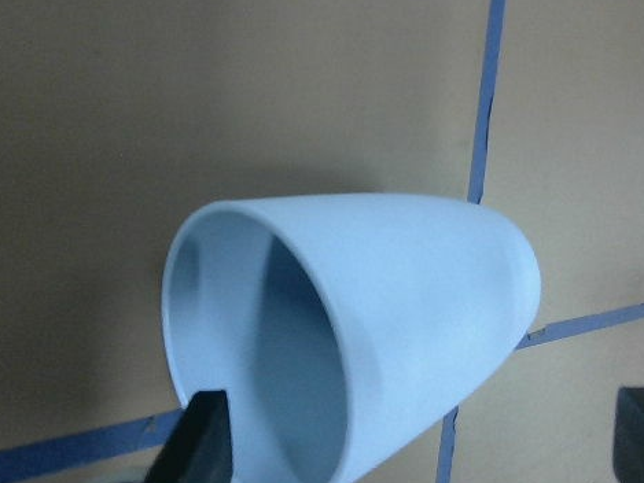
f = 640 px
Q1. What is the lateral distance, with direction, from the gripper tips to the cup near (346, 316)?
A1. Best guess: 1.7 cm left.

